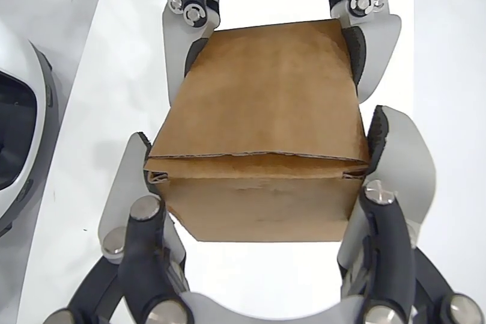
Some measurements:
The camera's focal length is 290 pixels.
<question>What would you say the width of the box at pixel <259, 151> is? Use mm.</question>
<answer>about 75 mm</answer>
